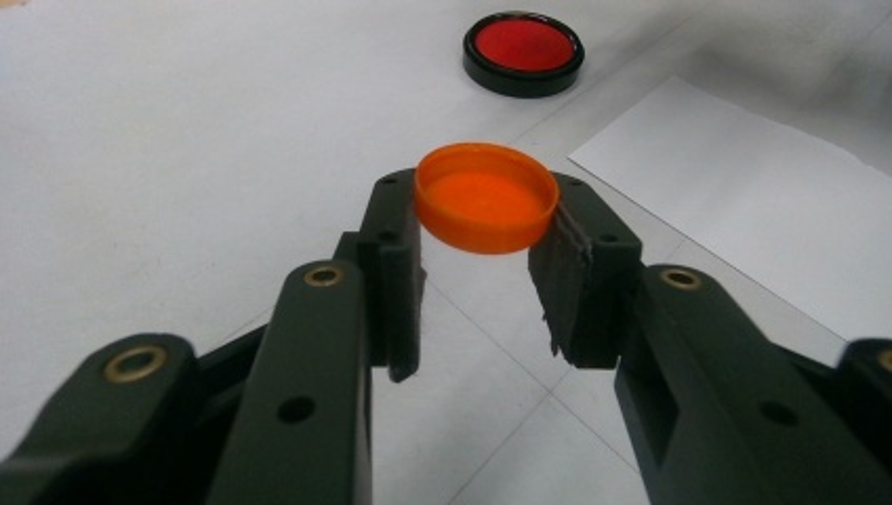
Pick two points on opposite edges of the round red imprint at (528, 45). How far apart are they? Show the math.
True span ≈ 5.5 cm
Endpoints: (476, 45), (571, 45)
Apparent span = 571 - 476 = 95 px
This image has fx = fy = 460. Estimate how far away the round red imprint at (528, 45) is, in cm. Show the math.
Depth = focal length * true span / apparent span = 460 * 5.5 / 95 = 26.6 cm
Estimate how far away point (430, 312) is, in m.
0.169
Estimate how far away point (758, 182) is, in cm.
21.6
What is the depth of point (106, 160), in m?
0.207
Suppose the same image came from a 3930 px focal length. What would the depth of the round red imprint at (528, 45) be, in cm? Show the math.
Depth = focal length * true span / apparent span = 3930 * 5.5 / 95 = 227.5 cm
